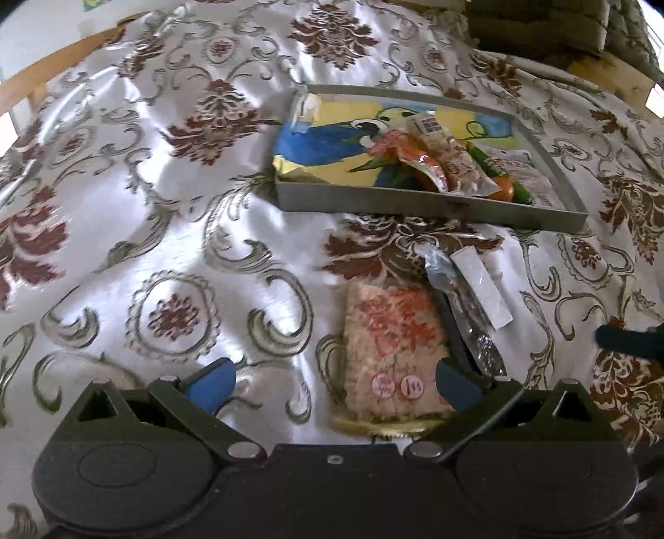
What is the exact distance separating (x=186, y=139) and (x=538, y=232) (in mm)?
432

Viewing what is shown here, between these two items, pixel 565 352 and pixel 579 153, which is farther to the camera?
pixel 579 153

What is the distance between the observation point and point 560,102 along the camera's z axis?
42.0 cm

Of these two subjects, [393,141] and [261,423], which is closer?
[261,423]

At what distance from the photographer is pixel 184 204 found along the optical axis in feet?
0.81

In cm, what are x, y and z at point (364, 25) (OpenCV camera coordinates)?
(5.5, -49.7, 43.4)

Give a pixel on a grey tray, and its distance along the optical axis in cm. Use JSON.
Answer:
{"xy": [432, 207], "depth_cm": 28.1}

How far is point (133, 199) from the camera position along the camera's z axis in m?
0.23

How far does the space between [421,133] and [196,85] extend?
0.33 meters

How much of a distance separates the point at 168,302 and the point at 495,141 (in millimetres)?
479

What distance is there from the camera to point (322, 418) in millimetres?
164

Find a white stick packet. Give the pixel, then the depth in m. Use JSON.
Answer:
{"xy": [482, 286], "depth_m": 0.233}

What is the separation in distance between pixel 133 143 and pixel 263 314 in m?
0.27

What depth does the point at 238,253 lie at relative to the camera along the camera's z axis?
24.0 centimetres

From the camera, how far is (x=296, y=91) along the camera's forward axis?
1.295ft

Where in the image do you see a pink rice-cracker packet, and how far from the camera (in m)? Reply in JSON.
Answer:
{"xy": [394, 344], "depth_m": 0.192}

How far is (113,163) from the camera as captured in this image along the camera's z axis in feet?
0.79

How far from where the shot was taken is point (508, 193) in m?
0.29

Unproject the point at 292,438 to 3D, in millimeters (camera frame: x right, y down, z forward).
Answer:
(-24, 83, 154)

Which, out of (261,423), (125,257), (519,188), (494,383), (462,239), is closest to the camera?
(494,383)
